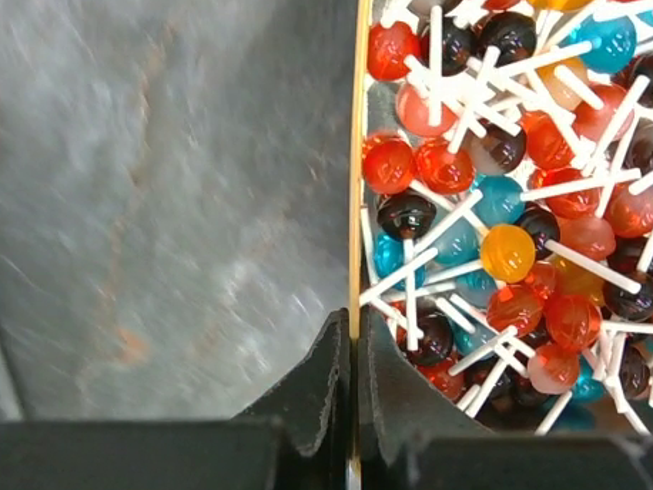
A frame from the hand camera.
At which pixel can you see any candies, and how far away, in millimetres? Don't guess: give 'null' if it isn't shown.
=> [541, 191], 147 mm
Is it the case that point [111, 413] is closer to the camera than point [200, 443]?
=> Nope
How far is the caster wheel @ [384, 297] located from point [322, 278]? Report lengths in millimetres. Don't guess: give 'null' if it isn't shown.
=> null
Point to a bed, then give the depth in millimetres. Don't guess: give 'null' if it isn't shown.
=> null
